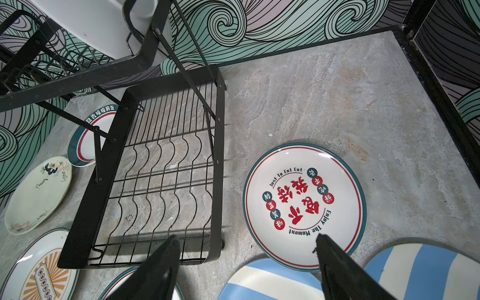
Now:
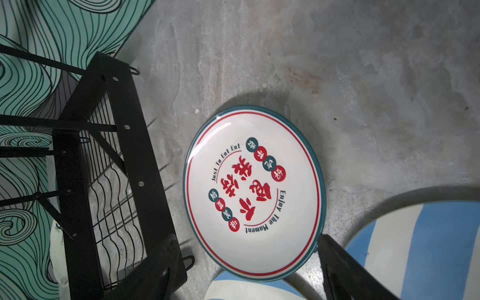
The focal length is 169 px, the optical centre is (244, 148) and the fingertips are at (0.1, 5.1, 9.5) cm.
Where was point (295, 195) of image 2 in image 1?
[339, 216]
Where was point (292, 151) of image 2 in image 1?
[344, 187]
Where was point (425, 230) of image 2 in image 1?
[422, 261]
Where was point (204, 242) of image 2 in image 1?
[252, 229]
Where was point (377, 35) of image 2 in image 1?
[404, 147]
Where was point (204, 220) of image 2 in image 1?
[253, 212]
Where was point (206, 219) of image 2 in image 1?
[255, 212]
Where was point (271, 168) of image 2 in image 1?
[323, 193]
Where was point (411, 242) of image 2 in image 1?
[412, 268]
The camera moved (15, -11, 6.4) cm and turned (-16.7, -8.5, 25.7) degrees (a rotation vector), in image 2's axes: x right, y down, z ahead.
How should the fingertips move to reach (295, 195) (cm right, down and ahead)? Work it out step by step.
Same point in image 1: (339, 216)
Lens distortion: small
With the camera's turn undone = (339, 216) rotated by (16.7, 8.5, -25.7) degrees = (382, 113)
Shift in x = 382 − 295 = 87 px
Pixels from centre = 382 − 244 = 138 px
Depth = (focal length × move right − pixels from centre × move ahead) ÷ shift = (169 × 15 − 138 × 6.4) ÷ 87 = (2535 − 883.2) ÷ 87 = 1651.8 ÷ 87 = 19.0 cm
Right of the camera ≈ 5.8 cm
Down from the camera ≈ 5.0 cm
Offset = (right, down, depth) − fingertips = (5.8, 5.0, 19.0) − (0.1, 5.1, 9.5) = (5.7, -0.1, 9.5) cm
Between the fingers? no
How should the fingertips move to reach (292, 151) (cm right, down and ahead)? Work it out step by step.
Same point in image 1: (344, 187)
Lens distortion: small
With the camera's turn undone = (344, 187) rotated by (16.7, 8.5, -25.7) degrees = (379, 81)
Shift in x = 379 − 292 = 87 px
Pixels from centre = 379 − 244 = 135 px
Depth = (focal length × move right − pixels from centre × move ahead) ÷ shift = (169 × 15 − 135 × 6.4) ÷ 87 = (2535 − 864) ÷ 87 = 1671 ÷ 87 = 19.2 cm
Right of the camera = (x − centre x) × depth ÷ focal length = (292 − 244) × 19.2 ÷ 169 = 5.5 cm
Down from the camera = (y − centre y) × depth ÷ focal length = (151 − 148) × 19.2 ÷ 169 = 0.3 cm
Offset = (right, down, depth) − fingertips = (5.5, 0.3, 19.2) − (0.1, 5.1, 9.5) = (5.4, -4.8, 9.7) cm
Between the fingers? no
